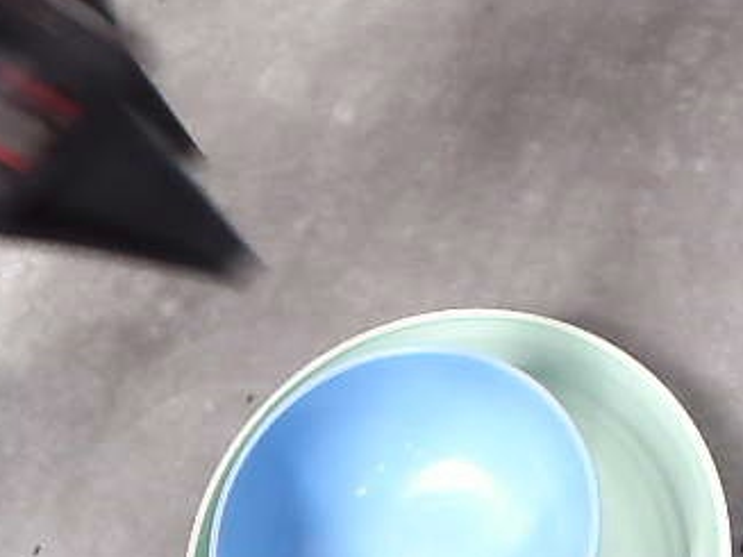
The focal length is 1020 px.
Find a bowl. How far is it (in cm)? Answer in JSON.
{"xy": [398, 539], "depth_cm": 39.3}
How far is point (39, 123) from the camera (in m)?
0.273
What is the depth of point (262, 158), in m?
0.538
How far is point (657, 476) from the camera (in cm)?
36.8
